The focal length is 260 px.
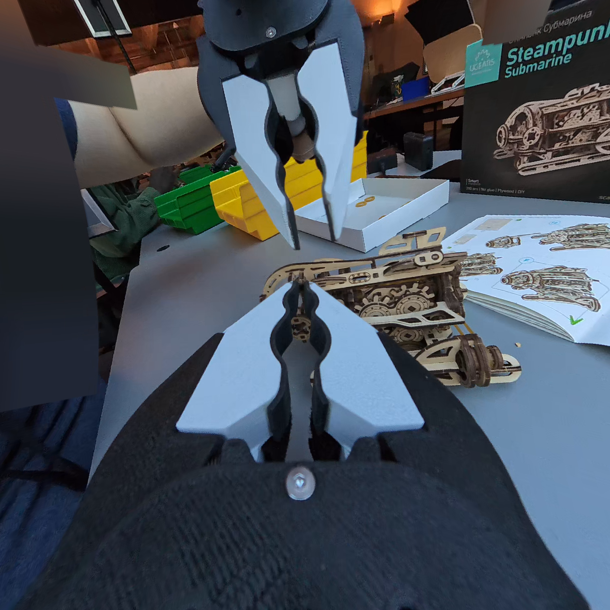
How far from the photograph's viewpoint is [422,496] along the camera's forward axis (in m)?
0.05

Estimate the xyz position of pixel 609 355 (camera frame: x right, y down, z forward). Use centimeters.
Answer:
(18.6, 3.1, 15.7)

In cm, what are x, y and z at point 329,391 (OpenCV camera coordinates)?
(0.7, 2.5, 7.3)

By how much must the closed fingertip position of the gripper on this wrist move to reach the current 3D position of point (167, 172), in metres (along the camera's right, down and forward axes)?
(-0.510, -0.478, 0.798)

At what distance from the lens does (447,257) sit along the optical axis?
14.0 centimetres

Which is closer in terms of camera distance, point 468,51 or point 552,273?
point 552,273

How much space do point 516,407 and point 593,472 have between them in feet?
0.12

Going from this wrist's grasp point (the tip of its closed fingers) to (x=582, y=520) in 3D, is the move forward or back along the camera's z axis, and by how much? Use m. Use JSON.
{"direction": "back", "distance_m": 0.044}

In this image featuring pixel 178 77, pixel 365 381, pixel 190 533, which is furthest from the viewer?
pixel 178 77

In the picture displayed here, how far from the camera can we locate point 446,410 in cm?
6.8

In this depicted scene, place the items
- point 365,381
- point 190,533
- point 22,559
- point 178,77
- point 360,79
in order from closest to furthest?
point 190,533
point 365,381
point 360,79
point 22,559
point 178,77

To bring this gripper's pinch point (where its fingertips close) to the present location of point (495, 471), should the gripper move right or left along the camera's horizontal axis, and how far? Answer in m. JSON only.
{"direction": "right", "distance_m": 0.043}

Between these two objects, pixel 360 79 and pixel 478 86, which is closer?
pixel 360 79

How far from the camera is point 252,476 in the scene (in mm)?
51

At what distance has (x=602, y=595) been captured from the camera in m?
0.09

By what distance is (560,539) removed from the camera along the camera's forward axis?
0.11 metres

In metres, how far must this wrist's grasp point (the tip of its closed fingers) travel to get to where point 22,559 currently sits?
0.24

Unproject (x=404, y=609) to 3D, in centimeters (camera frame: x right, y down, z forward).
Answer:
(1.5, 4.5, 3.8)

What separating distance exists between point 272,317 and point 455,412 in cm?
6.8

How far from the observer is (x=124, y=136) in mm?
284

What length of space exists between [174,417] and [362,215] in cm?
43.9

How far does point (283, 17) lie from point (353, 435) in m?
0.20

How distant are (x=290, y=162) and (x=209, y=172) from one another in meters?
1.16

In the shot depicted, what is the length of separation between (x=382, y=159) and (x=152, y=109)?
0.51 metres

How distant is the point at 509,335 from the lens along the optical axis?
187 mm

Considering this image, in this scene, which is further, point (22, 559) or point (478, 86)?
point (478, 86)

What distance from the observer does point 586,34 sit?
227 millimetres
